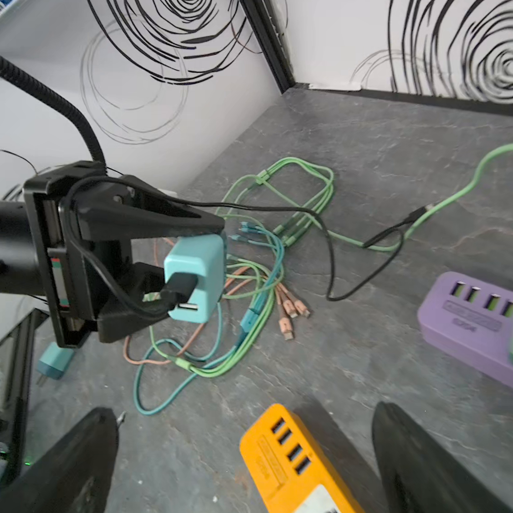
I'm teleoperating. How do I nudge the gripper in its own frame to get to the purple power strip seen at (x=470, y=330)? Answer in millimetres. Right: 160 millimetres, down: 58 millimetres and forward: 101 millimetres
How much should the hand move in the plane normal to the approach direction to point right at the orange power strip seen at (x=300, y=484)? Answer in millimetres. Right: 41 millimetres and down: 149 millimetres
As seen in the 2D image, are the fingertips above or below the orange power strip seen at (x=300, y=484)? Above
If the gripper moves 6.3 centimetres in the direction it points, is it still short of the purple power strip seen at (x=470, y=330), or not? Yes
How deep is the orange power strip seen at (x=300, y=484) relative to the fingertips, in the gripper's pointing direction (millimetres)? 58 millimetres
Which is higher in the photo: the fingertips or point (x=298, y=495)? The fingertips
